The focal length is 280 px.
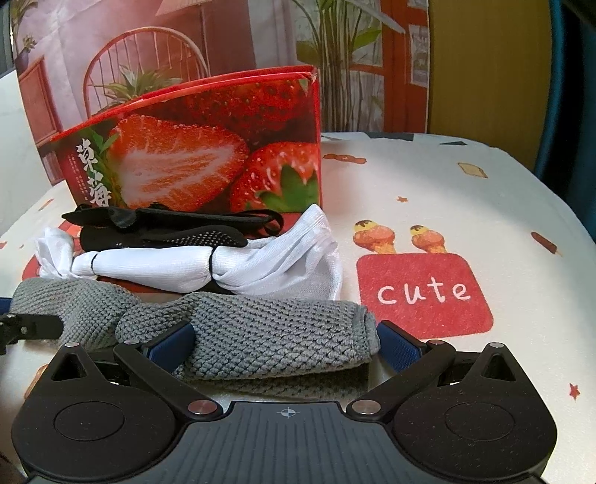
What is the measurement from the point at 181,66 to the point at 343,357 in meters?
0.702

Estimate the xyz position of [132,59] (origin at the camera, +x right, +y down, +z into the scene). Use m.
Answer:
(-0.391, -0.512, 0.486)

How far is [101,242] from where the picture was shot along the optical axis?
212mm

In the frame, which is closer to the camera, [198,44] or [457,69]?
[457,69]

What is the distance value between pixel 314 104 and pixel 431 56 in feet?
1.659

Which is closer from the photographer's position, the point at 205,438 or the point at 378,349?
the point at 205,438

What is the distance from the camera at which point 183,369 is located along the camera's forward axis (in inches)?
4.59

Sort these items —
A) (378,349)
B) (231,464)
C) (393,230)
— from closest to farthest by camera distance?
1. (231,464)
2. (378,349)
3. (393,230)

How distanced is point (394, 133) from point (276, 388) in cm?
51.1

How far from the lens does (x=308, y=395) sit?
0.120m

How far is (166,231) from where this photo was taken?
0.653 ft

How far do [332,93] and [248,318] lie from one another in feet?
1.940

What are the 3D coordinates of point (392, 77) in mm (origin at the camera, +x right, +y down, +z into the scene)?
(238, -406, 485)

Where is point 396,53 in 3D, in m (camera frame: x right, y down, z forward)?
(0.242, -0.453, 0.445)

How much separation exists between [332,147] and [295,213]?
0.654ft

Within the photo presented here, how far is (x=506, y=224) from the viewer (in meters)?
0.221

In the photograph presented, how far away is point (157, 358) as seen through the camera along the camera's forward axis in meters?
0.089

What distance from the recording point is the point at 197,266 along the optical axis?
0.171m

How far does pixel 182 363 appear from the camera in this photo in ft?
0.379

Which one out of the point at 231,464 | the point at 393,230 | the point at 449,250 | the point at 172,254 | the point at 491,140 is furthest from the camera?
the point at 491,140

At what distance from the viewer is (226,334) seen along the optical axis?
120 mm

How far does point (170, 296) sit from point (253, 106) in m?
0.159

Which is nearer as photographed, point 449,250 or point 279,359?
point 279,359
